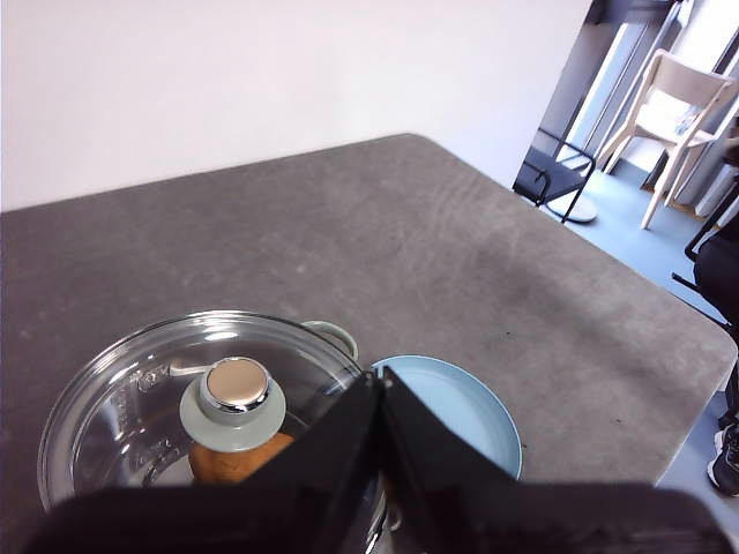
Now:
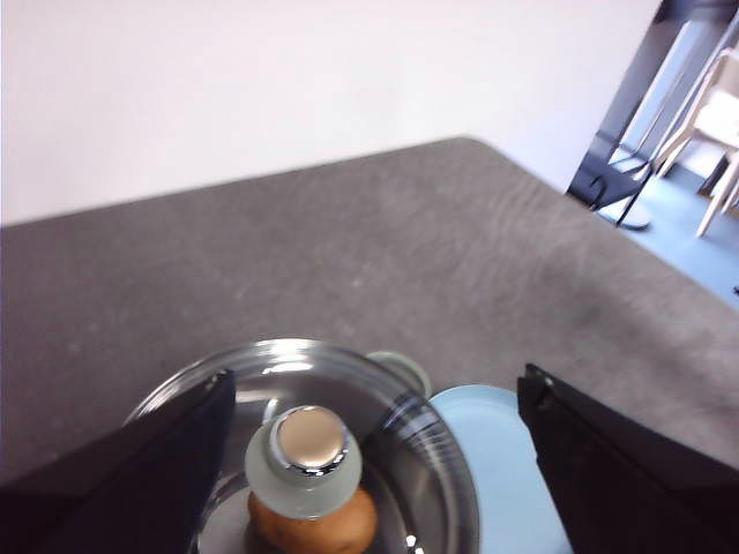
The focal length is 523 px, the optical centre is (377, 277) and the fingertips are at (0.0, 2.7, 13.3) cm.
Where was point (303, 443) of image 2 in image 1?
[230, 386]
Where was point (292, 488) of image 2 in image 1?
[223, 428]
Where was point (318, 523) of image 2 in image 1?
[246, 455]
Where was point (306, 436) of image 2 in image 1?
[233, 381]
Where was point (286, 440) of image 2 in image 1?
[216, 384]
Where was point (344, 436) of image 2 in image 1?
[267, 380]
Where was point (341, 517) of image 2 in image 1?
[267, 452]
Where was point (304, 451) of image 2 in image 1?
[231, 393]
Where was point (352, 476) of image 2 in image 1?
[277, 415]
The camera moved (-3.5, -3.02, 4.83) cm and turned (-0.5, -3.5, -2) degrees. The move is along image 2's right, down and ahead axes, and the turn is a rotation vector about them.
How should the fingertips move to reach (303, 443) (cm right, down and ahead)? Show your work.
Same point in image 1: (230, 386)
Lens distortion: small
Without the rotation = (230, 386) rotated by (0.5, 3.5, 2) degrees = (261, 375)
Shift in y = 375 - 443 = -68 px
Pixels from centre = 375 - 277 = 98 px
Depth = (focal length * move down - pixels from centre * move ahead) / shift = (523 * (-3.02) - 98 * 4.83) / (-68) = (-1579.46 - 473.34) / (-68) = -2052.8 / (-68) = 30.2 cm
Right of the camera = (x - centre x) * depth / focal length = (303 - 377) * 30.2 / 523 = -4.3 cm
Down from the camera = (y - centre y) * depth / focal length = (443 - 277) * 30.2 / 523 = 9.6 cm
From the fingertips = (right, down, depth) - fingertips = (-4.3, 9.6, 30.2) - (0.0, 2.7, 13.3) = (-4.3, 6.9, 16.9) cm
Would closing now pinch that exact spot? no
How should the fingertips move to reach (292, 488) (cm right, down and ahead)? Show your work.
Same point in image 1: (223, 428)
Lens distortion: small
Without the rotation = (223, 428) rotated by (0.5, 3.5, 2) degrees = (253, 416)
Shift in y = 416 - 488 = -72 px
Pixels from centre = 416 - 277 = 139 px
Depth = (focal length * move down - pixels from centre * move ahead) / shift = (523 * (-3.02) - 139 * 4.83) / (-72) = (-1579.46 - 671.37) / (-72) = -2250.83 / (-72) = 31.3 cm
Right of the camera = (x - centre x) * depth / focal length = (292 - 377) * 31.3 / 523 = -5.1 cm
Down from the camera = (y - centre y) * depth / focal length = (488 - 277) * 31.3 / 523 = 12.6 cm
From the fingertips = (right, down, depth) - fingertips = (-5.1, 12.6, 31.3) - (0.0, 2.7, 13.3) = (-5.1, 9.9, 18.0) cm
Would closing now pinch that exact spot? no
